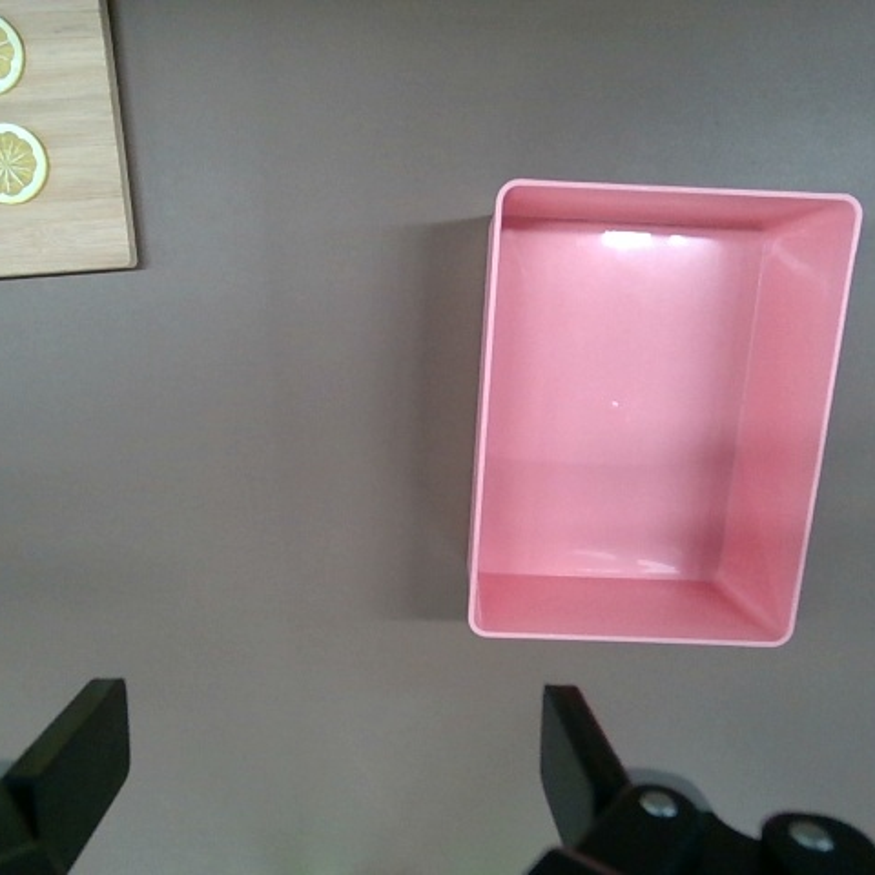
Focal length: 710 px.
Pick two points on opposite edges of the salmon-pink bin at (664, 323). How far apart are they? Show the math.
Actual size ≈ 32.3 cm
Opposite edges: (649, 640), (677, 189)
Size in the image = √((677 - 649)² + (640 - 189)²) = 452 px
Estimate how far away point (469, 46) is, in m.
0.533
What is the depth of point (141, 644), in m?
0.631
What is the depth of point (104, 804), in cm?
13.7
